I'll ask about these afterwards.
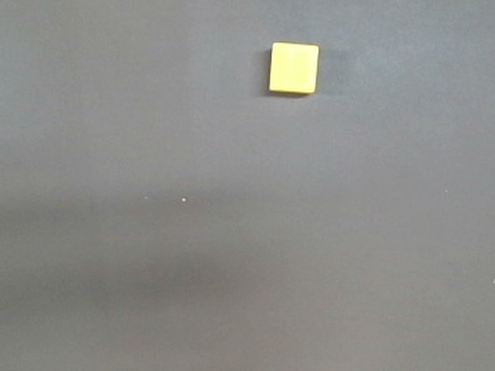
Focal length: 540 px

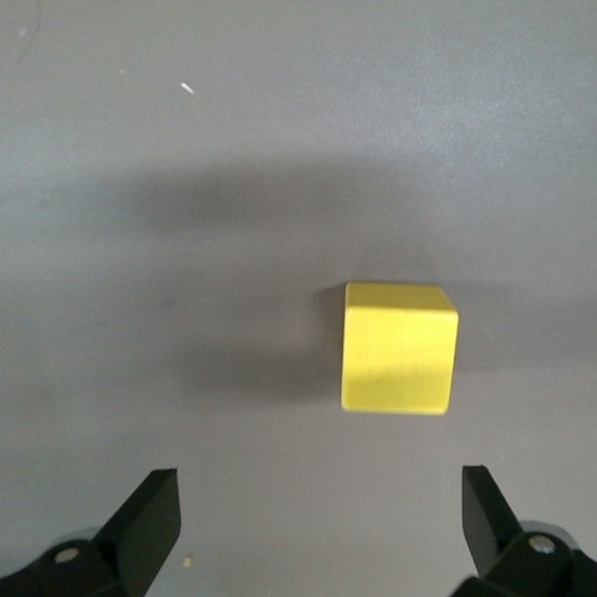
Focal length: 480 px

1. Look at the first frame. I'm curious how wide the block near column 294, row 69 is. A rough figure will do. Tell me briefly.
For the block near column 294, row 69, the width is 2 inches.
